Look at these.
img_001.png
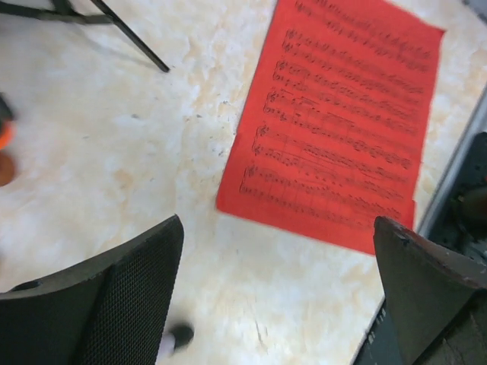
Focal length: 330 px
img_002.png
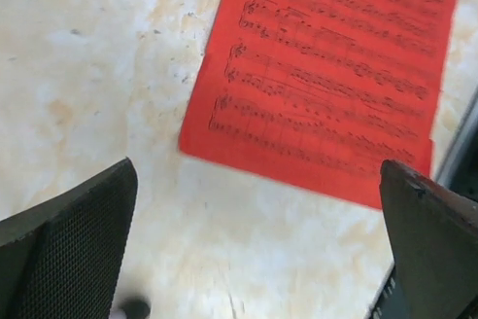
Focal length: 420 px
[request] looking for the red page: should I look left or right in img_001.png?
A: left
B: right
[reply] B
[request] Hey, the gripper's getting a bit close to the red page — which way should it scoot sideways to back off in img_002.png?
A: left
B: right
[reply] A
